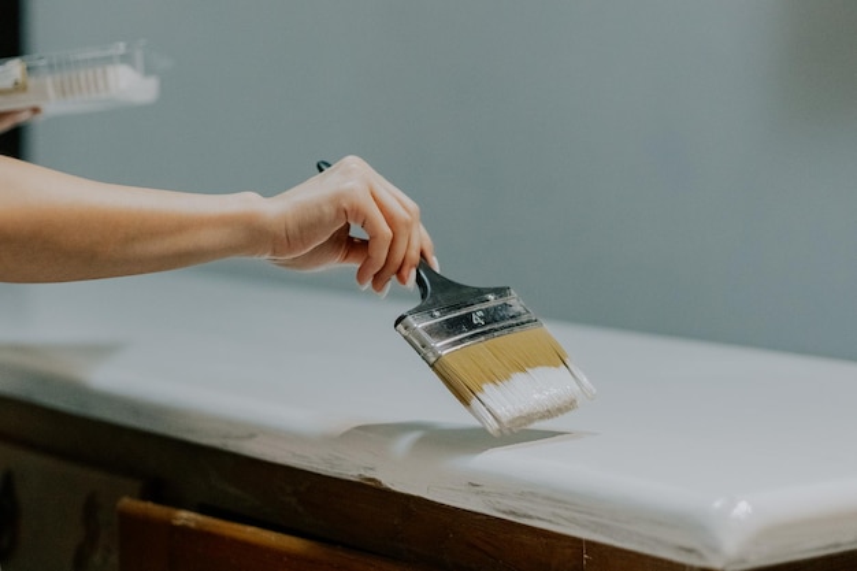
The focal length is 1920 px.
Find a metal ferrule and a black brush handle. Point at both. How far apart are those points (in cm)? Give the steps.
Metal ferrule: at (464, 325), depth ≈ 151.2 cm
Black brush handle: at (436, 281), depth ≈ 156.9 cm
Difference in the image plane ≈ 4.1 cm
Depth difference = 156.9 - 151.2 = 5.7 cm
Straight-line distance = √(difference in the image plane² + depth difference²) = √(4.1² + 5.7²) = 7.0 cm
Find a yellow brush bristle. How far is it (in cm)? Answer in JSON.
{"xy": [514, 379], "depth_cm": 148.0}
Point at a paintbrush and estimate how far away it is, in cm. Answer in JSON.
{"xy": [490, 351], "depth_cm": 149.7}
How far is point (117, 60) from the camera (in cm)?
202.8
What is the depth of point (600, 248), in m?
2.076
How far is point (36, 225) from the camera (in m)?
1.474
